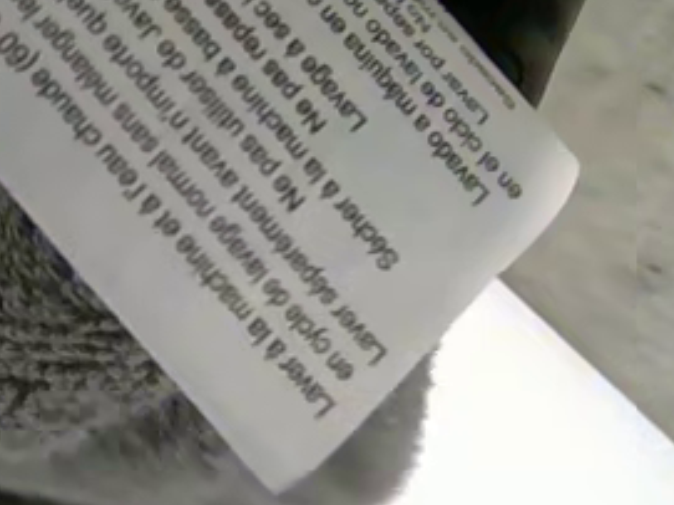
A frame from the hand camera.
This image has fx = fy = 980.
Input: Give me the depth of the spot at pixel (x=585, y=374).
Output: Maybe 700 mm.
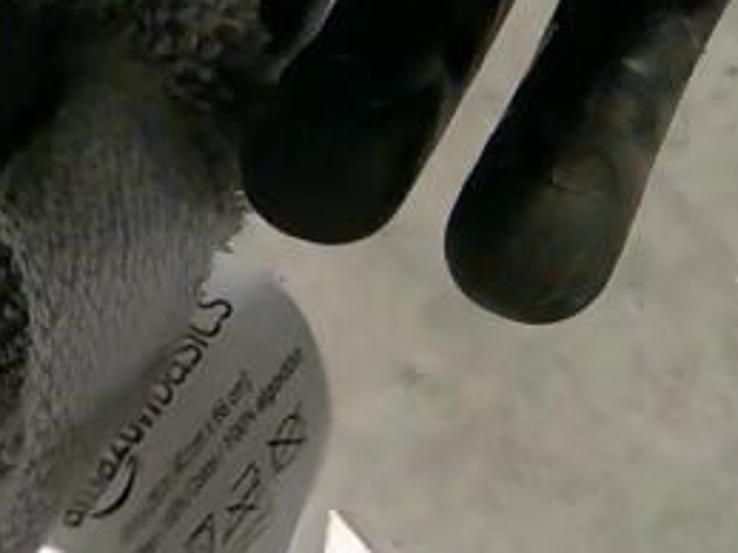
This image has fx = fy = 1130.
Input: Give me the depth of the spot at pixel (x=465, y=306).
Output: Maybe 731 mm.
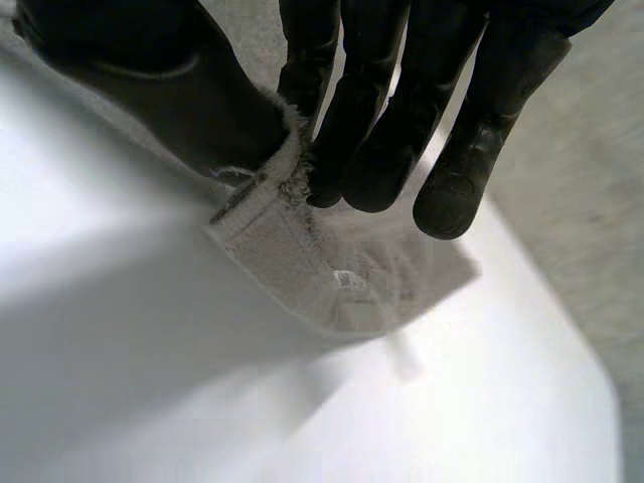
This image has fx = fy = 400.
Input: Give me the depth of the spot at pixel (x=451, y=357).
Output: Maybe 385 mm.
